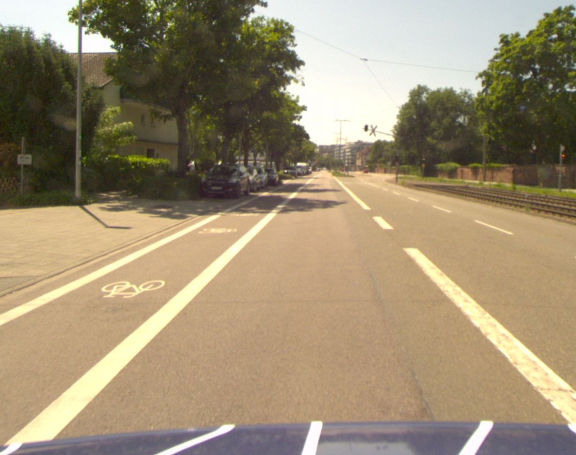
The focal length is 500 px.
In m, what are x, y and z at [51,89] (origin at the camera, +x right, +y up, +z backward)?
(-8.87, 5.24, -19.01)

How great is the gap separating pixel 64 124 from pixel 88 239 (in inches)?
359

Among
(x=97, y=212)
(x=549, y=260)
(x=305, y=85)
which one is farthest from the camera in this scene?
(x=305, y=85)

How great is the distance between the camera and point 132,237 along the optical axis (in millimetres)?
12259

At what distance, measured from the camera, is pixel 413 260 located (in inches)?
365

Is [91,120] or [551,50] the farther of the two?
[551,50]

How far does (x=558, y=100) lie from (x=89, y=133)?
45.4 meters

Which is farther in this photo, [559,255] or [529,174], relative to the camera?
[529,174]

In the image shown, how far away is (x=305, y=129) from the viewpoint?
7418 centimetres

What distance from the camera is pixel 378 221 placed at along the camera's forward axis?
15419mm

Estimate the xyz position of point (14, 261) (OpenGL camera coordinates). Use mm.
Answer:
(-4713, -550, -9115)

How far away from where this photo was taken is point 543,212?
2266cm

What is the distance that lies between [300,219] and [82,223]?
624 centimetres

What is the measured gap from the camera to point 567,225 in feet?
53.7

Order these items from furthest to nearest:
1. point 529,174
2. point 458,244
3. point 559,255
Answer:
point 529,174, point 458,244, point 559,255

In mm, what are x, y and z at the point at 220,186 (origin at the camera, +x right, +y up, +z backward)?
(-3101, 1975, -23684)

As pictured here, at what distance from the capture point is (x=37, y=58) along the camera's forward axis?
18.8 m

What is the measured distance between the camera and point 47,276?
834 cm

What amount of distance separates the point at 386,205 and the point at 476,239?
993 cm

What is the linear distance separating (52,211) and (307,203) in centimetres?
996

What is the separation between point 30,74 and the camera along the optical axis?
18574mm

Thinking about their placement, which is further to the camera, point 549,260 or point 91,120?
point 91,120

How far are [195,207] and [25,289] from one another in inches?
492
